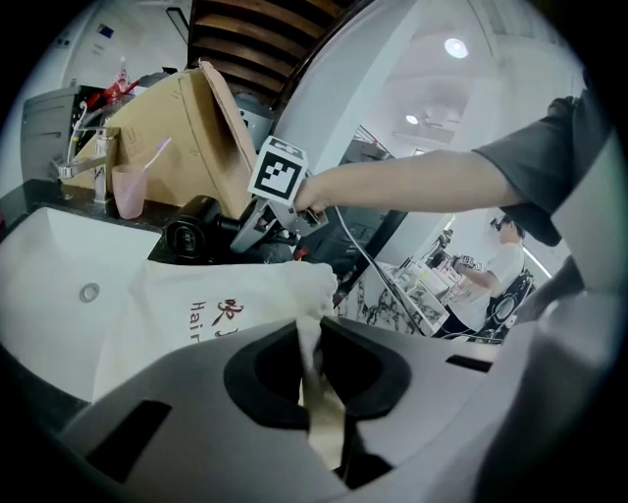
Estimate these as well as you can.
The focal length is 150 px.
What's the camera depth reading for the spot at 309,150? 649 mm
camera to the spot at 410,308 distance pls 565 mm
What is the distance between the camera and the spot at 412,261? 809 mm
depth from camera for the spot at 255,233 226 mm
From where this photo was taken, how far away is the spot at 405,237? 1014 mm
